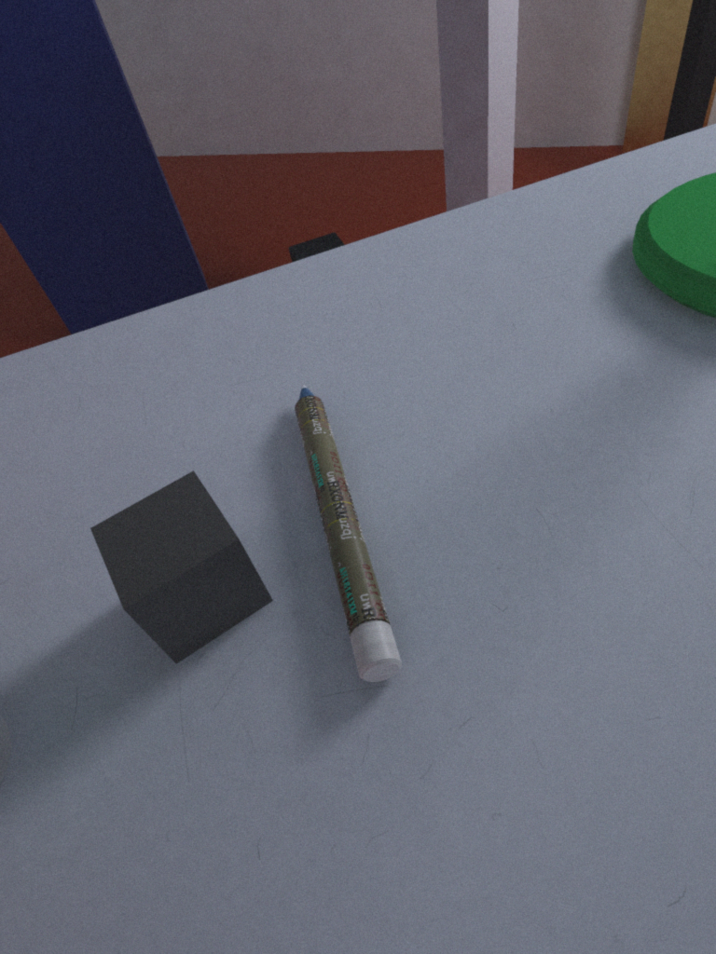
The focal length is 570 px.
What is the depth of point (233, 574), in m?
0.175
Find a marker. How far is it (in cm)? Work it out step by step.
Location: (347, 546)
Endpoints: (325, 537), (360, 528)
Size in the image = √((360 - 325)² + (537 - 528)²) = 36 px
Actual size ≈ 1.2 cm
Distance = focal length × actual size / size in the image = 570 × 1.2 / 36 = 19.0 cm
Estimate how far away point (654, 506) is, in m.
0.194
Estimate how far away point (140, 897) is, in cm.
14.3
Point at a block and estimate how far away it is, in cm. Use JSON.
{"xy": [180, 567], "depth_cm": 16.4}
